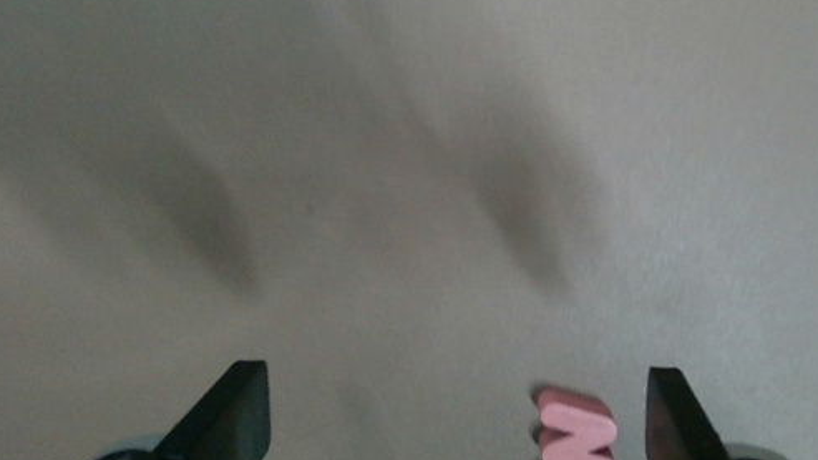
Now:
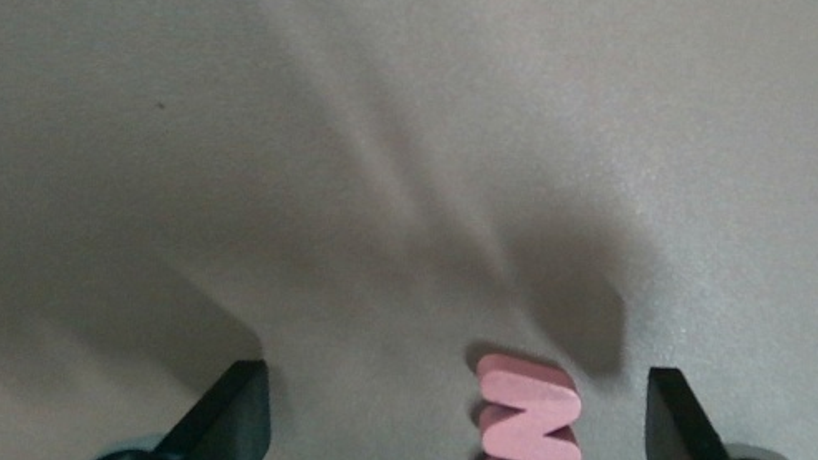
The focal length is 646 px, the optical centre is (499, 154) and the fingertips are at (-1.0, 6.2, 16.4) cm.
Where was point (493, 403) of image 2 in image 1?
[549, 428]
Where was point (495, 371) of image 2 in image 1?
[552, 403]
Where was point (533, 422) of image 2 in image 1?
[580, 442]
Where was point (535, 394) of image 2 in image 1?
[582, 421]
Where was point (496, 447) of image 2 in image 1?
out of view
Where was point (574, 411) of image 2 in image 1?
[612, 434]
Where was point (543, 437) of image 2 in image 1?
[587, 454]
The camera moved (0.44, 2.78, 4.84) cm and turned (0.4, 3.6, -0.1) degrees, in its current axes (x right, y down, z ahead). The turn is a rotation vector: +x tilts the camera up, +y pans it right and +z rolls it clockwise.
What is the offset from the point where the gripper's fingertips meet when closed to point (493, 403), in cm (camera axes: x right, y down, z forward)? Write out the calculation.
In image 1: (549, 428)
Lens distortion: small
Without the rotation = (549, 428) rotated by (-0.4, -3.6, 0.1) degrees = (508, 433)
Parallax in y = 433 - 403 = 30 px
Pixels from centre = 433 - 154 = 279 px
Depth = (focal length · move down - pixels from centre · move ahead) / parallax = (646 · 2.78 - 279 · 4.84) / 30 = (1795.88 - 1350.36) / 30 = 445.52 / 30 = 14.9 cm
Right of the camera = (x - centre x) · depth / focal length = (493 - 499) · 14.9 / 646 = -0.1 cm
Down from the camera = (y - centre y) · depth / focal length = (403 - 154) · 14.9 / 646 = 5.7 cm
From the fingertips = (right, down, depth) - fingertips = (-0.1, 5.7, 14.9) - (-1.0, 6.2, 16.4) = (0.9, -0.5, -1.5) cm
Between the fingers? yes
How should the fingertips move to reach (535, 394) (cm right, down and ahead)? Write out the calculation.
In image 1: (582, 421)
Lens distortion: small
Without the rotation = (582, 421) rotated by (-0.4, -3.6, 0.1) degrees = (541, 425)
Parallax in y = 425 - 394 = 31 px
Pixels from centre = 425 - 154 = 271 px
Depth = (focal length · move down - pixels from centre · move ahead) / parallax = (646 · 2.78 - 271 · 4.84) / 31 = (1795.88 - 1311.64) / 31 = 484.24 / 31 = 15.6 cm
Right of the camera = (x - centre x) · depth / focal length = (535 - 499) · 15.6 / 646 = 0.9 cm
Down from the camera = (y - centre y) · depth / focal length = (394 - 154) · 15.6 / 646 = 5.8 cm
From the fingertips = (right, down, depth) - fingertips = (0.9, 5.8, 15.6) - (-1.0, 6.2, 16.4) = (1.9, -0.4, -0.8) cm
Between the fingers? yes
